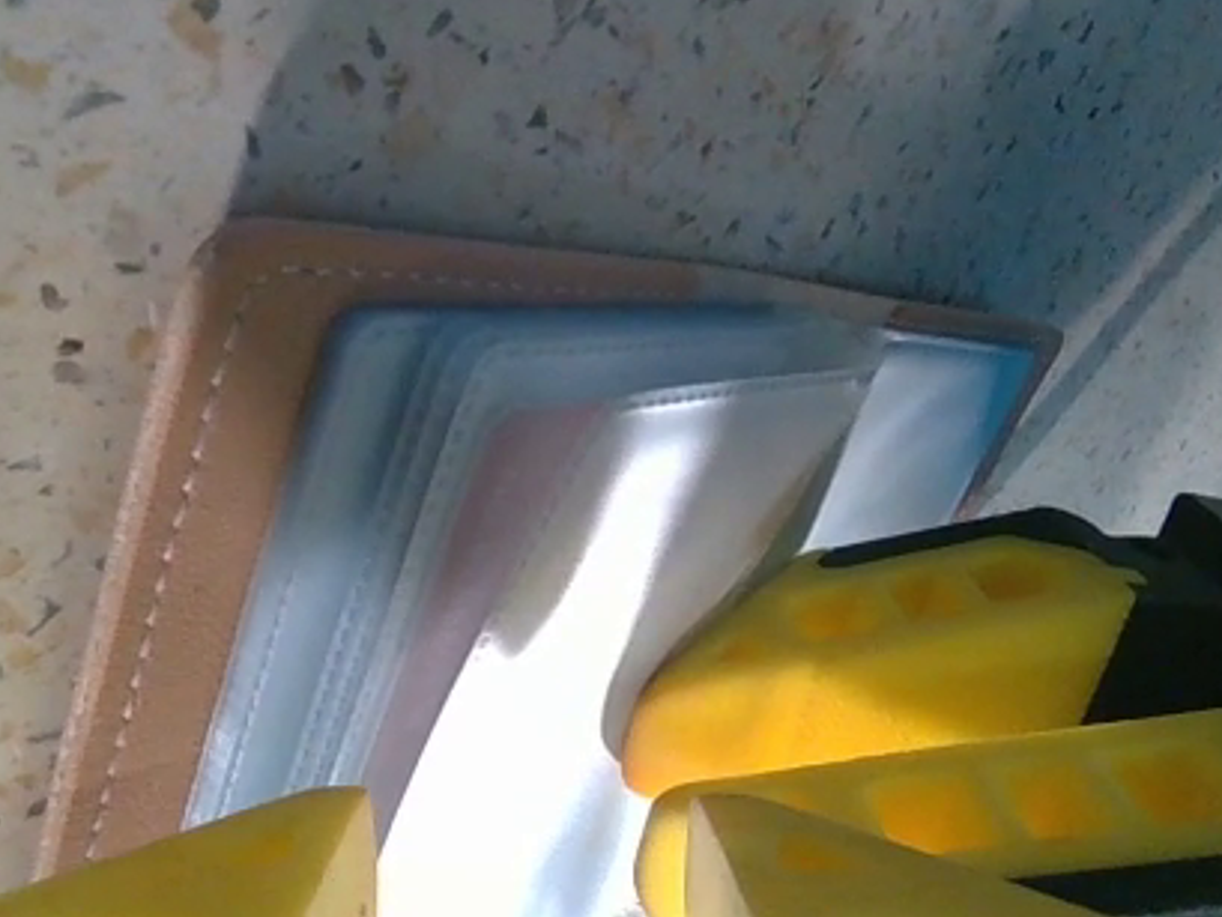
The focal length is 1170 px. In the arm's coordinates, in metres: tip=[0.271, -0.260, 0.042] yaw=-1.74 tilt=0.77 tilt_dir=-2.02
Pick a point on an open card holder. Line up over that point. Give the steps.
Open card holder: at (171, 580)
Where the gripper would land: (356, 682)
Offset right in the picture ≈ -0.012 m
Offset up in the picture ≈ 0.016 m
Picture right, in the arm's axes = (cos(yaw), sin(yaw)) = (cos(-1.74), sin(-1.74)) = (-0.168, -0.986)
Picture up, in the arm's axes = (-sin(yaw), cos(yaw)) = (0.986, -0.168)
Move = offset right · picture right + offset up · picture up = -0.012 · (-0.168, -0.986) + 0.016 · (0.986, -0.168) = (0.018, 0.009) m
Goal = tip + move = (0.271, -0.260) + (0.018, 0.009) = (0.289, -0.251) m
Length of the move = √(0.018² + 0.009²) = 0.02012 m
Lined up before the move (within 0.02 m)? 0.02012 ≥ 0.02, so no
